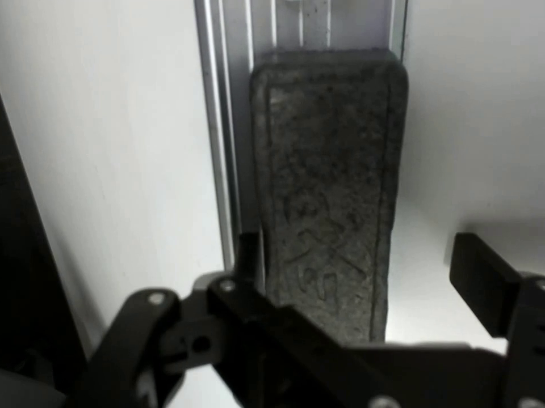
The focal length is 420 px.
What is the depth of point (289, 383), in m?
0.08
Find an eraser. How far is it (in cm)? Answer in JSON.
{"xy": [328, 170], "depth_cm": 13.8}
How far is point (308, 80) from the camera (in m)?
0.13
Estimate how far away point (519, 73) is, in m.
0.14
